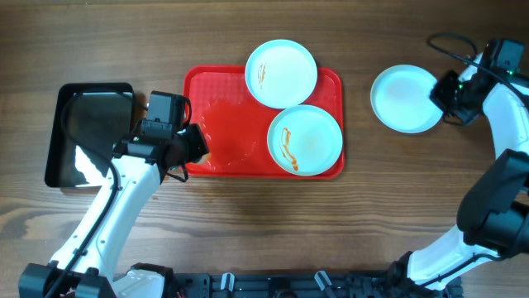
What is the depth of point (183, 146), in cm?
68.1
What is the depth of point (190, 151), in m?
0.72
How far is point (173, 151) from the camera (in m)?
0.59
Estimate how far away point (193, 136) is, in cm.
73.4
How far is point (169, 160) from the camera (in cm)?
58.2
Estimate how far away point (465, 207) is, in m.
0.52
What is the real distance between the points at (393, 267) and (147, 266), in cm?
46.4
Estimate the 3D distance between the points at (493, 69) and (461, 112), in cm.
17.7
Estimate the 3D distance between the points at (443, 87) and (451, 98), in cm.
3.0
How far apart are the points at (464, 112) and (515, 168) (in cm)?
37.1
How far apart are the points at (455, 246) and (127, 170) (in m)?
0.48
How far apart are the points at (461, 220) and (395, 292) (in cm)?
28.7
